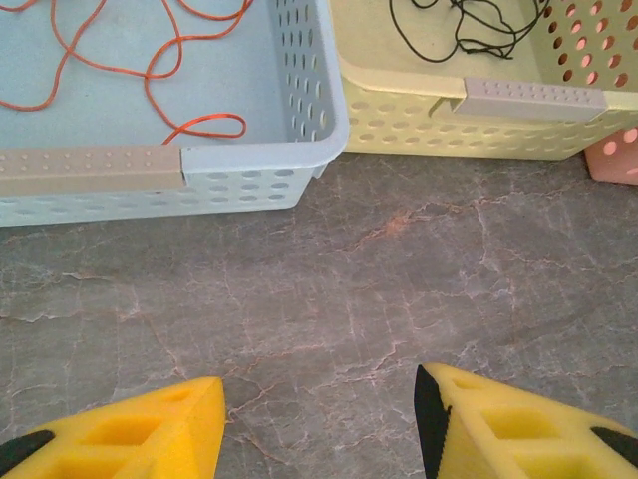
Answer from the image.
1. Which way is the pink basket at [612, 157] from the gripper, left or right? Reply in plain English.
Relative to my fingers, the pink basket at [612, 157] is on my right.
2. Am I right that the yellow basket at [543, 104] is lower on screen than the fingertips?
Nope.
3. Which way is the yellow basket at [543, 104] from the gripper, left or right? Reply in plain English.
Relative to my fingers, the yellow basket at [543, 104] is on my right.
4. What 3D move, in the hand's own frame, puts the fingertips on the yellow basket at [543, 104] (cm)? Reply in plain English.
Using the gripper's own axes, the move from the fingertips to the yellow basket at [543, 104] is 10.7 cm to the right, 5.0 cm up and 12.9 cm forward.
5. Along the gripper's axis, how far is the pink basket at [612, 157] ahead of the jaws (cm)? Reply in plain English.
The forward offset of the pink basket at [612, 157] from the gripper's fingertips along the tool axis is 19.9 cm.
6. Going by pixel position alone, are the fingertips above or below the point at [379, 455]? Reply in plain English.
The fingertips appear above the point at [379, 455] in the camera image.
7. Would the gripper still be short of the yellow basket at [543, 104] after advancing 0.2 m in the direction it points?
Nope
